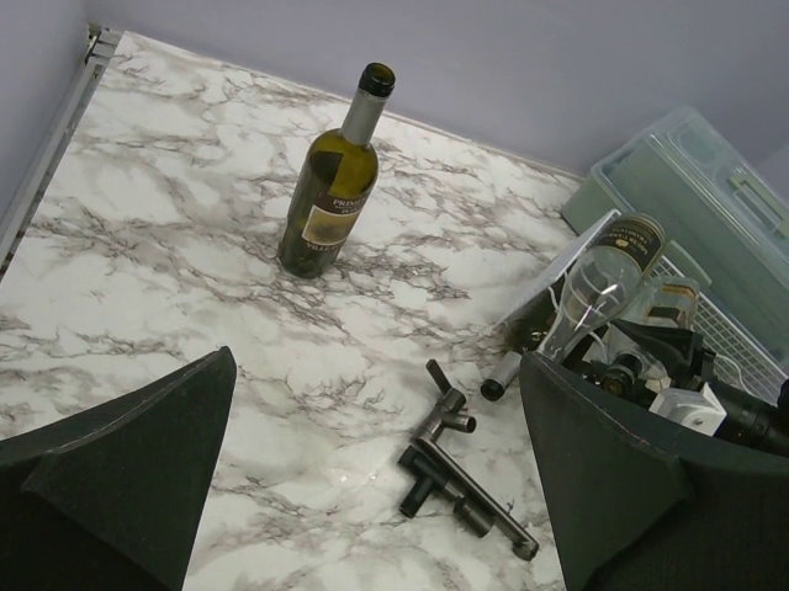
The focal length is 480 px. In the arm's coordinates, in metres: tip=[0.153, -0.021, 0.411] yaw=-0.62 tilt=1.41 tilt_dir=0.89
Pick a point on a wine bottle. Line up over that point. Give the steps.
Wine bottle: pixel (338, 175)
Going straight down, the gripper lands at: (236, 509)
Error right in the picture ≈ 0.030 m
Error up in the picture ≈ 0.282 m
Picture right, in the arm's axes = (cos(yaw), sin(yaw)) = (cos(-0.62), sin(-0.62)) = (0.814, -0.581)
Picture up, in the arm's axes = (-sin(yaw), cos(yaw)) = (0.581, 0.814)
Move = error right × picture right + error up × picture up = 0.030 × (0.814, -0.581) + 0.282 × (0.581, 0.814) = (0.188, 0.212) m
New position = tip + move = (0.153, -0.021) + (0.188, 0.212) = (0.341, 0.191) m
Length of the move = √(0.188² + 0.212²) = 0.283 m
Lined up to begin with (within 0.02 m)? 0.283 ≥ 0.02, so no
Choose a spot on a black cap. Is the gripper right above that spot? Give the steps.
Black cap: pixel (376, 80)
Going straight down, the gripper lands at: (236, 509)
Error right in the picture ≈ 0.032 m
Error up in the picture ≈ 0.297 m
Picture right, in the arm's axes = (cos(yaw), sin(yaw)) = (cos(-0.62), sin(-0.62)) = (0.814, -0.581)
Picture up, in the arm's axes = (-sin(yaw), cos(yaw)) = (0.581, 0.814)
Move = error right × picture right + error up × picture up = 0.032 × (0.814, -0.581) + 0.297 × (0.581, 0.814) = (0.199, 0.223) m
New position = tip + move = (0.153, -0.021) + (0.199, 0.223) = (0.352, 0.202) m
Length of the move = √(0.199² + 0.223²) = 0.299 m
Lined up (within 0.02 m)? 0.299 ≥ 0.02, so no
